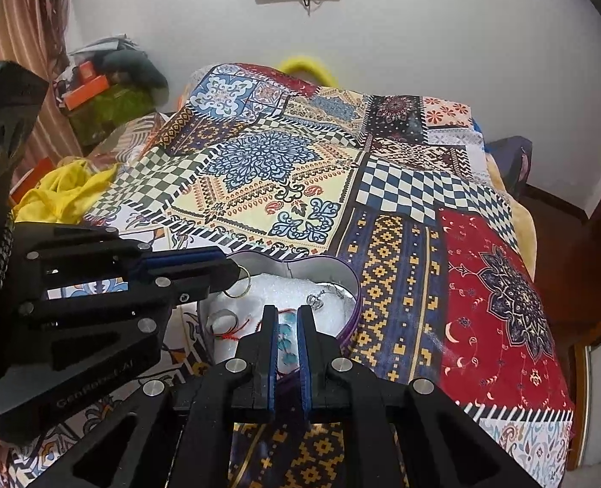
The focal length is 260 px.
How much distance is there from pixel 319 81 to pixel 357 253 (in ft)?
4.07

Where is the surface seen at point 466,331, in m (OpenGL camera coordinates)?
(0.114, -0.058, -0.146)

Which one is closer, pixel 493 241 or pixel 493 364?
pixel 493 364

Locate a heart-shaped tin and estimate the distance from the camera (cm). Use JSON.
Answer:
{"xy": [325, 266], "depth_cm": 16.7}

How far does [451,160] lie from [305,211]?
394mm

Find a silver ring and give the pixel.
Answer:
[223,321]

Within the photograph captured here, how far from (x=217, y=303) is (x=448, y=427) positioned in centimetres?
14.8

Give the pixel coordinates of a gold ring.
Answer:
(238, 289)

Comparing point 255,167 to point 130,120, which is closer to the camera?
point 255,167

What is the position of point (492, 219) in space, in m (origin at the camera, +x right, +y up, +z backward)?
(0.248, 0.033, -0.271)

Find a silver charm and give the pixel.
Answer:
[315,300]

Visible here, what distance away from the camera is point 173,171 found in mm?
285

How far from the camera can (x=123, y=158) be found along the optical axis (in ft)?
2.51

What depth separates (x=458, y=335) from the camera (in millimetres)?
145

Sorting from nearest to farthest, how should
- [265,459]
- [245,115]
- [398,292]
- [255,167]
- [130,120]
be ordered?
[265,459] → [398,292] → [255,167] → [245,115] → [130,120]

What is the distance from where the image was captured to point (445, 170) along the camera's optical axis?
424 mm

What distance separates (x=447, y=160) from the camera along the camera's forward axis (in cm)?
45.3

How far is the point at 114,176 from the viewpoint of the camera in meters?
0.54

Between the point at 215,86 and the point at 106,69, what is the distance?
46.39 inches

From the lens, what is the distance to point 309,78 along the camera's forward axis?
1.13 metres

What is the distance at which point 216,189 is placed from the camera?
10.50 inches
